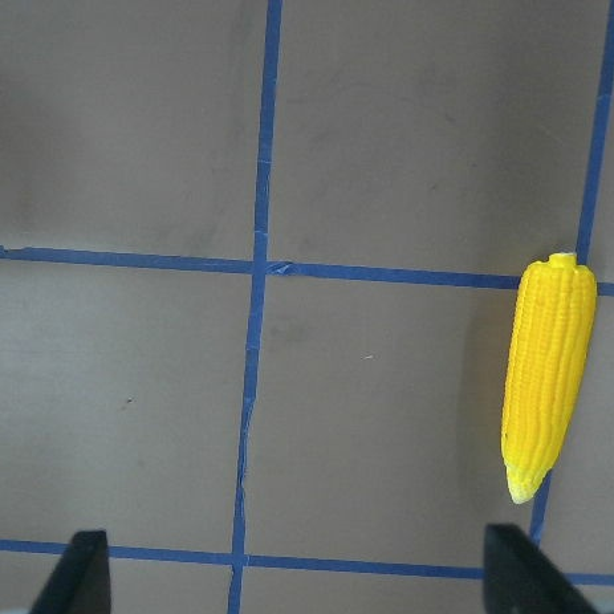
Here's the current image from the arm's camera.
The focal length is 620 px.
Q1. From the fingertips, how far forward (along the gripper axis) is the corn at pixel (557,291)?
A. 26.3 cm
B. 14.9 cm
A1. A

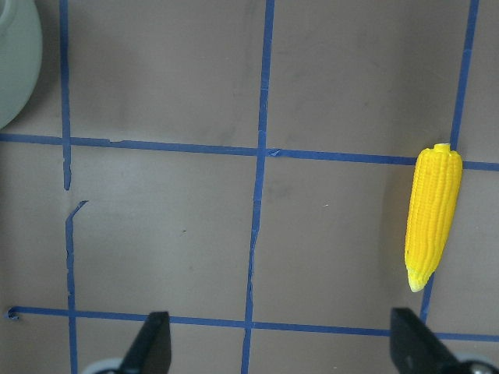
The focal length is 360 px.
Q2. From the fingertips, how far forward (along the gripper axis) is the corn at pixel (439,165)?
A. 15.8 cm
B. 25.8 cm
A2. B

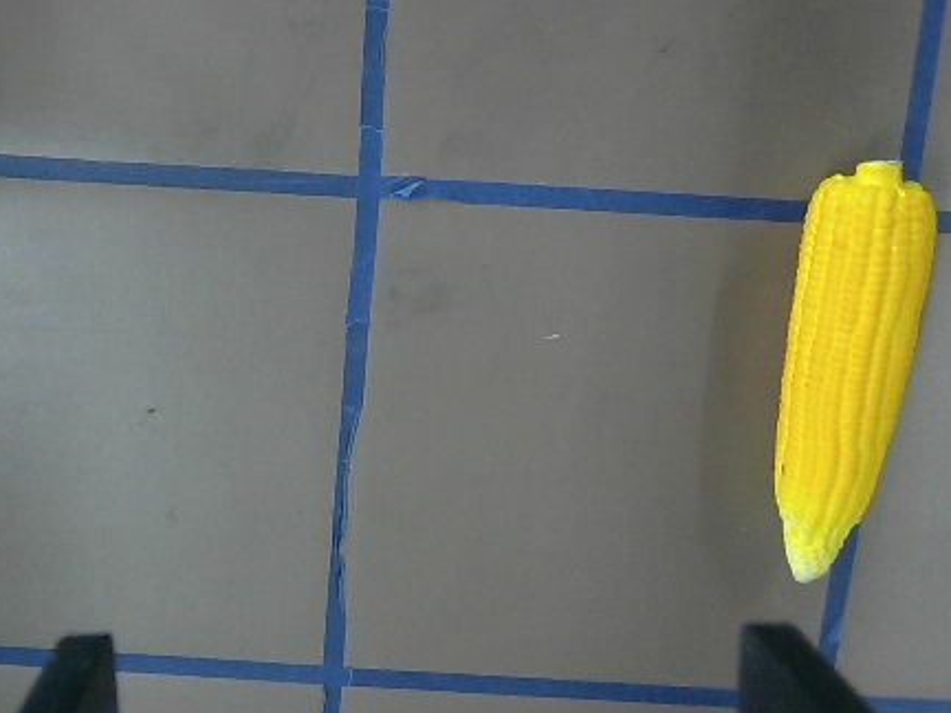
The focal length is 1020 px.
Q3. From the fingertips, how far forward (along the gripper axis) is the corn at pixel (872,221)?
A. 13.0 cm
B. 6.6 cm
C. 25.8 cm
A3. C

